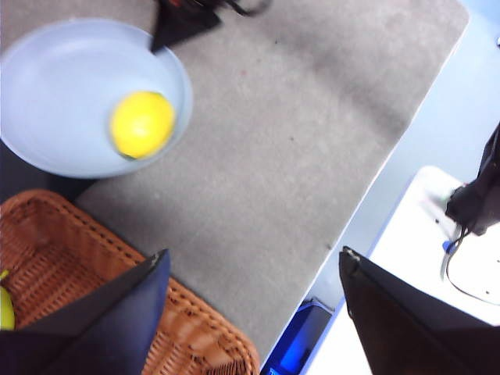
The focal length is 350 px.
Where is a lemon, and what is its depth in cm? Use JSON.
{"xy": [141, 124], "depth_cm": 41.8}
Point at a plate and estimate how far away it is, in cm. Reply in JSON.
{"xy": [63, 87], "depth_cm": 46.8}
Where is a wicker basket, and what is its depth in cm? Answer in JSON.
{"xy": [71, 266], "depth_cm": 38.0}
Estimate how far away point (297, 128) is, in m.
0.52
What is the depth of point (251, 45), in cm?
57.5
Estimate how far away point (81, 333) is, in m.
0.08
